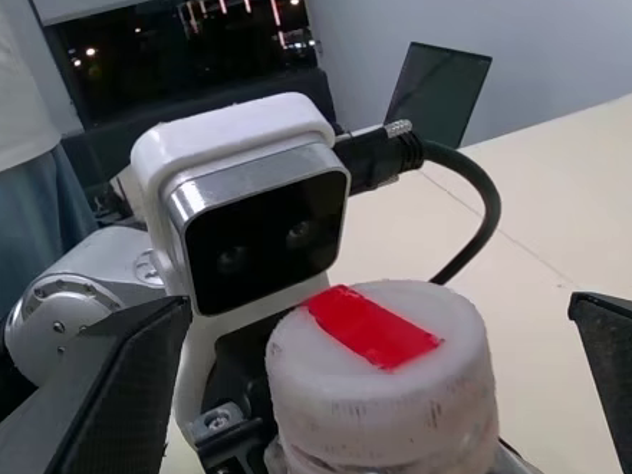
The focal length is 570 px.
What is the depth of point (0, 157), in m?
0.767
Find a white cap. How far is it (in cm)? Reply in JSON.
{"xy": [415, 424], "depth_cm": 7.9}
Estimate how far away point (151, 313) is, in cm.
8.8
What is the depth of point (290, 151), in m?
0.126
